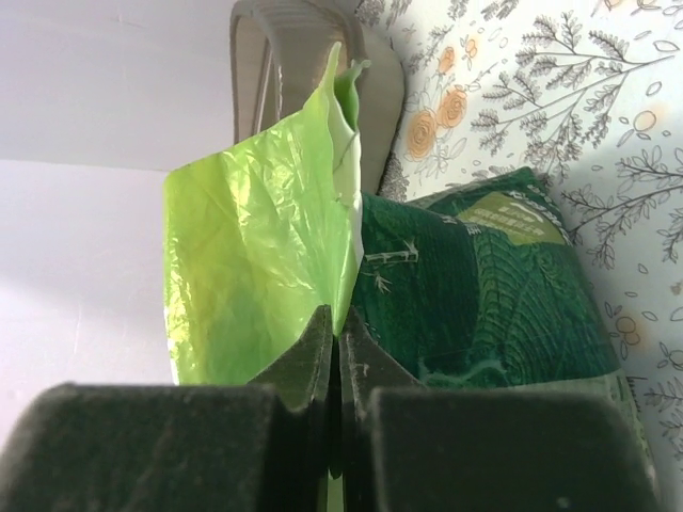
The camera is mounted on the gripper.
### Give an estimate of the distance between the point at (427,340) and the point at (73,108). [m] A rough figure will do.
around 0.71 m

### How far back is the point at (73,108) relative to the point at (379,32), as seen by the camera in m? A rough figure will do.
around 0.24 m

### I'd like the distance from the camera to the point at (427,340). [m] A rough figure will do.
around 0.16 m

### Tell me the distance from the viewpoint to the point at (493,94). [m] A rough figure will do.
around 0.27 m

